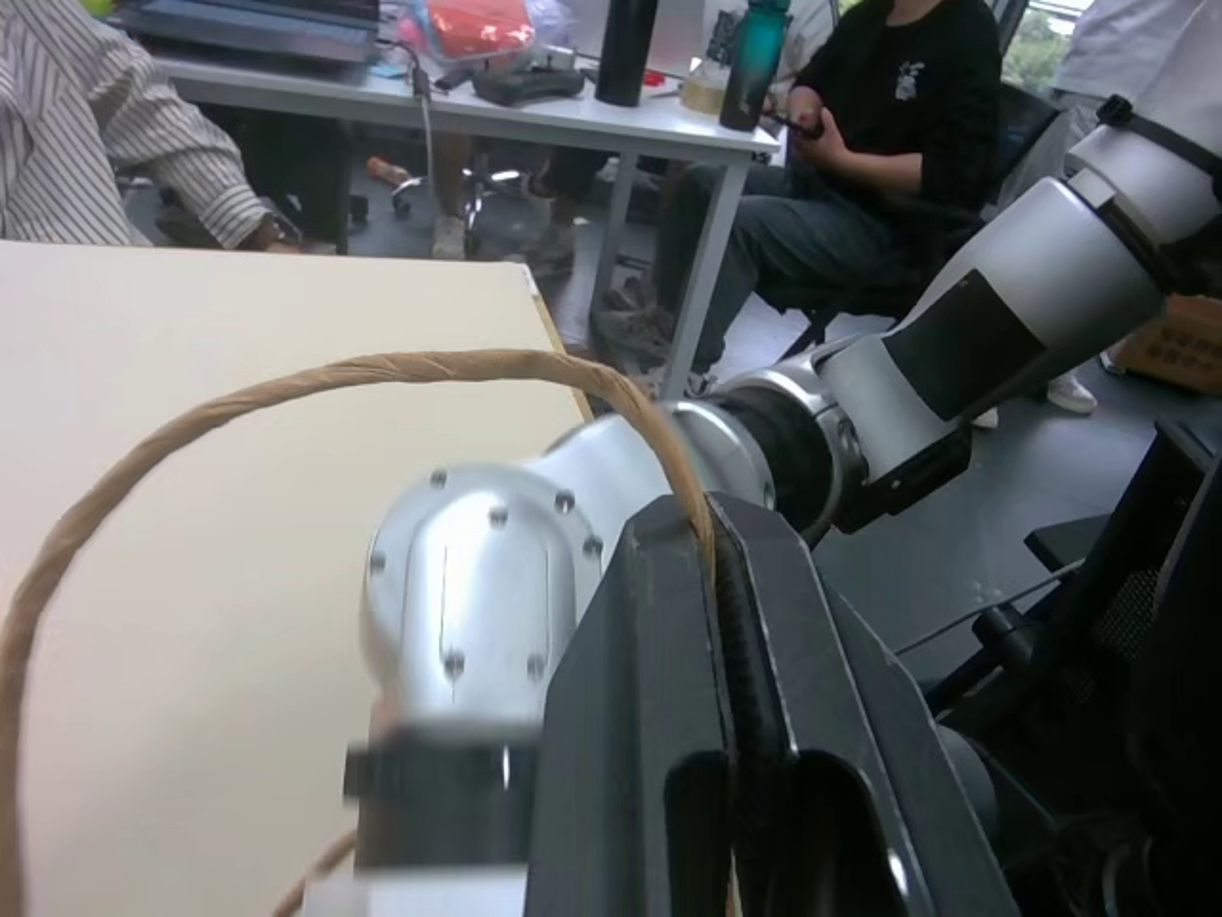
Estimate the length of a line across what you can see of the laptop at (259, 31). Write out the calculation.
Actual size ≈ 31.7 cm
Opposite edges: (130, 31), (377, 31)
Size in the image = 377 − 130 = 247 px
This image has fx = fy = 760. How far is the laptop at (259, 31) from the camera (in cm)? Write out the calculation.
Distance from the camera = focal length × actual size ÷ size in the image = 760 × 31.7 ÷ 247 = 97.5 cm
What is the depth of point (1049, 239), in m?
0.274
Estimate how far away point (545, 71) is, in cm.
112.8
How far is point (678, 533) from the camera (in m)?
0.080
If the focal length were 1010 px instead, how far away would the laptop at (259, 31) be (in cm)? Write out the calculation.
Distance from the camera = focal length × actual size ÷ size in the image = 1010 × 31.7 ÷ 247 = 129.6 cm
